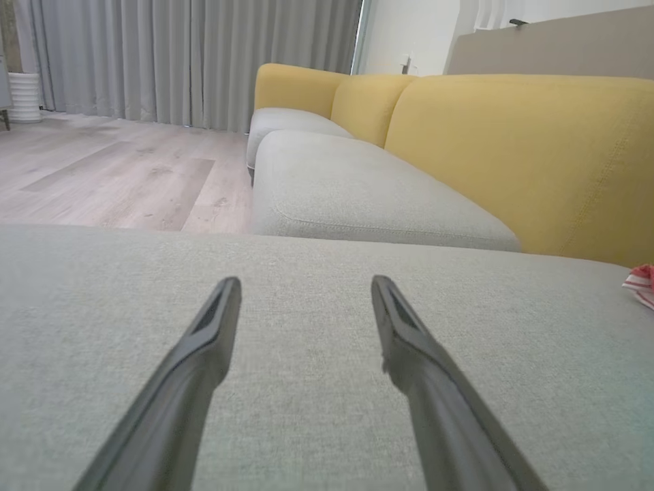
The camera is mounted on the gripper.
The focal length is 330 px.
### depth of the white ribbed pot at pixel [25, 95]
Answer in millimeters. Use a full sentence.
Measured from the camera, the white ribbed pot at pixel [25, 95] is 2304 millimeters away.

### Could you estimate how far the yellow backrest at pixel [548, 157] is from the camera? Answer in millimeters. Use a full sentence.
The camera is separated from the yellow backrest at pixel [548, 157] by 743 millimeters.

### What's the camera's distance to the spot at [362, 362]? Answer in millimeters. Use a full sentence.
From the viewpoint of this photo, the spot at [362, 362] is 233 millimeters away.

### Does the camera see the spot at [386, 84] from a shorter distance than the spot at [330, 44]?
Yes

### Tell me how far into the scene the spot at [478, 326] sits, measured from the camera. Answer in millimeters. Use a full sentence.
The distance between the lens and the spot at [478, 326] is 294 millimeters.

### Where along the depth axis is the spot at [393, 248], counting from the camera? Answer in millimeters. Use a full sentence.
In this image, the depth of the spot at [393, 248] is roughly 452 millimeters.

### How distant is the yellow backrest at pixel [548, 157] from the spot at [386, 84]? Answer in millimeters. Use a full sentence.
The 3D distance between the spot at [386, 84] and the yellow backrest at pixel [548, 157] comes to 1167 millimeters.

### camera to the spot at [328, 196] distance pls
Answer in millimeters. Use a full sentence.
Seen from the camera, the spot at [328, 196] lies at a depth of 676 millimeters.

